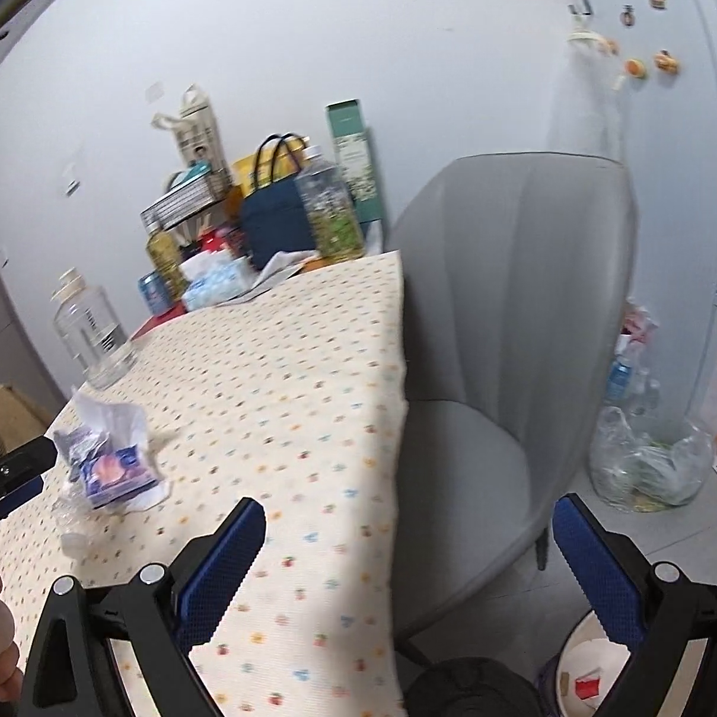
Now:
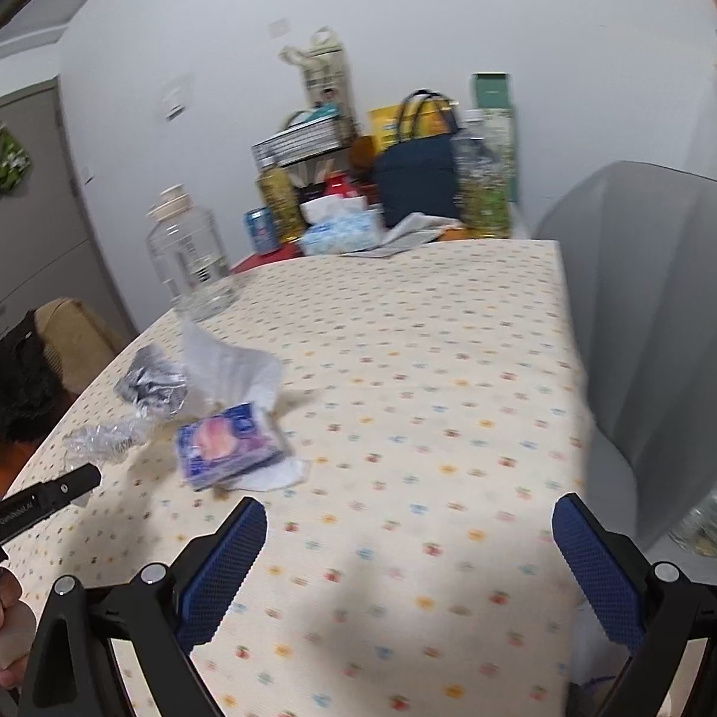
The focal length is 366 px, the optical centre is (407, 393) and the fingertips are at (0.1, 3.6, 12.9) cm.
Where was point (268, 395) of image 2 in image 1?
[143, 437]
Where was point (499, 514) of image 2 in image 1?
[294, 496]
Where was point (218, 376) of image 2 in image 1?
[107, 428]
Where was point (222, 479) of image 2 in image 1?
[115, 499]
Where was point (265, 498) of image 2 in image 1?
[147, 513]
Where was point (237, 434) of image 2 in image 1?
[124, 466]
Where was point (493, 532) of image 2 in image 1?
[288, 511]
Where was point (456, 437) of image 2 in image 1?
[271, 443]
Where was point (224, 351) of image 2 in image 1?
[104, 408]
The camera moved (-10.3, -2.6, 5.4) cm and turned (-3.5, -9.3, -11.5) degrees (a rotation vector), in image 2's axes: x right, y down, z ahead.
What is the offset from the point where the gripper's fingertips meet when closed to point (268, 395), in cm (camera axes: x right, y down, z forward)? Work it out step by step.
Same point in image 1: (143, 437)
Lens distortion: too large to triangulate
Depth ≈ 27.7 cm
Right of the camera ≈ -11.1 cm
Down from the camera ≈ 0.2 cm
From the fingertips = (right, down, depth) - fingertips = (-11.1, 0.2, 27.7) - (0.1, 3.6, 12.9) = (-11.2, -3.4, 14.8) cm
If I closed now, would that point be between the fingertips? no
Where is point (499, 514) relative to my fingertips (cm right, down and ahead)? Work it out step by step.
Same point in image 1: (294, 496)
Lens distortion: too large to triangulate
Depth ≈ 19.7 cm
Right of the camera ≈ 5.2 cm
Down from the camera ≈ 6.9 cm
From the fingertips = (right, down, depth) - fingertips = (5.2, 6.9, 19.7) - (0.1, 3.6, 12.9) = (5.1, 3.3, 6.8) cm
If I closed now, would that point be between the fingertips? no
